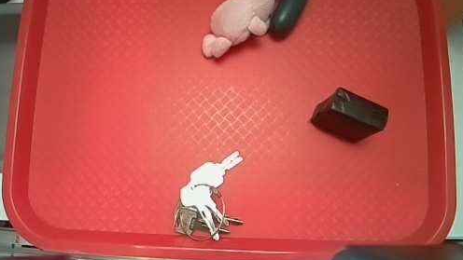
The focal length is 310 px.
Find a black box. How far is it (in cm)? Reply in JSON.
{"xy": [349, 115], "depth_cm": 27.2}
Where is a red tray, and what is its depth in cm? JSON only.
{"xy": [104, 169], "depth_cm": 31.2}
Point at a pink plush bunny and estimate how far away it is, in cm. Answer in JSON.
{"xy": [242, 13], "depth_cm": 28.1}
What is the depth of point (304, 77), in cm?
32.0
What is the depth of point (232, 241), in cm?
30.0
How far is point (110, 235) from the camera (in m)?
0.303
